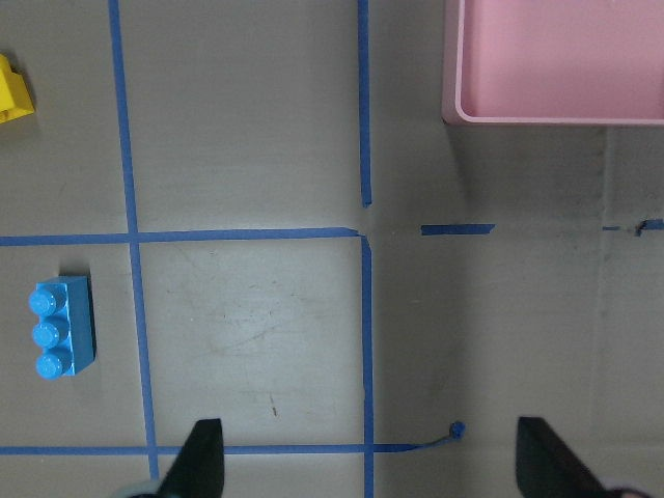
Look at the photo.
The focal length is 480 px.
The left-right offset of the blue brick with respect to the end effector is 0.283 metres to the left.
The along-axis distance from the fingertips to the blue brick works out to 0.315 metres.
